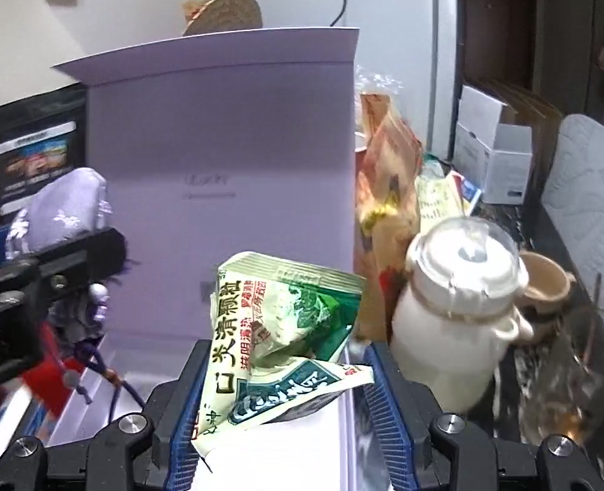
Question: The white lidded ceramic jar at (461,314) is further than the crumpled green-and-white foil sachet at (284,340) by how much, in cm?
Answer: 13.0 cm

Question: The spot at (381,106) is further than the pale lilac cardboard box at (226,160) by how much, in cm?
Answer: 5.3 cm

Question: The spot at (547,84) is further than the spot at (303,209) by how much, in cm?
Answer: 241.3 cm

Question: What depth would a depth sensor at the camera report for the spot at (413,297), in cm?
Answer: 26.6 cm

Question: I need to know: is the spot at (95,167) over 70 cm from the camera?
Answer: No

Question: Where along the depth axis is the spot at (255,72), counting from the camera, in cm?
Answer: 26.5 cm

